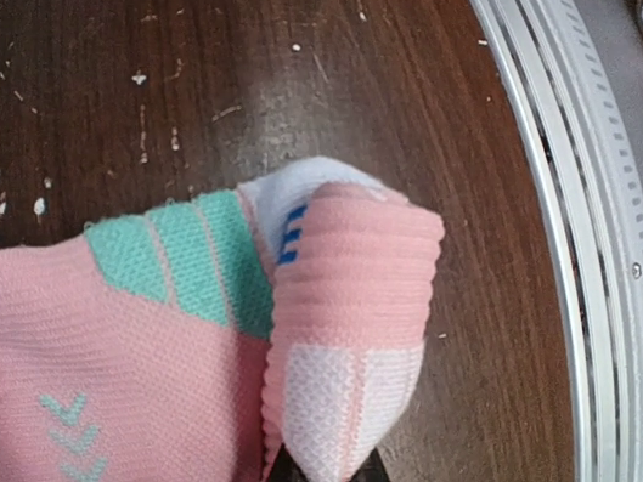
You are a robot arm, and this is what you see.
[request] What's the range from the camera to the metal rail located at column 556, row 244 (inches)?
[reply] 7 inches
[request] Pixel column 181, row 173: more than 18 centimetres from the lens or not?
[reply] No
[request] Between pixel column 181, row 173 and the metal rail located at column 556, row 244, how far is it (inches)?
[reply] 6 inches
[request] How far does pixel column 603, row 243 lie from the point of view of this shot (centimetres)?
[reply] 19 centimetres
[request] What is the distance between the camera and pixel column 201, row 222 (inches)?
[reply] 4 inches
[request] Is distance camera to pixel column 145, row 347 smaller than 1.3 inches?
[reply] No
